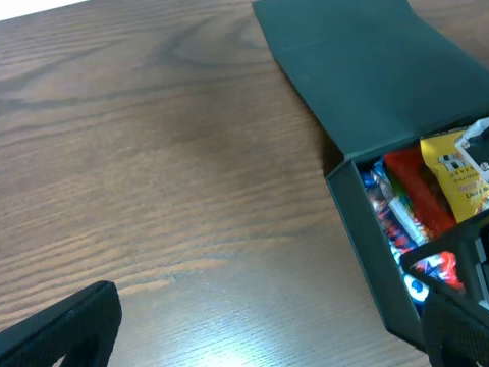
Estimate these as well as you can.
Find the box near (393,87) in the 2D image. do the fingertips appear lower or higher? lower
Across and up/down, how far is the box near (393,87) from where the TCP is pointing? 0.133 metres to the right; 0.010 metres up
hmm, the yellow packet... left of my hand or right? right
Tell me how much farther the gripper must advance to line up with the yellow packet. about 0.205 metres
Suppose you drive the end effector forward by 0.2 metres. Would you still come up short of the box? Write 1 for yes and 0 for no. 1
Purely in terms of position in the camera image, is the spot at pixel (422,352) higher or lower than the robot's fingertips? lower
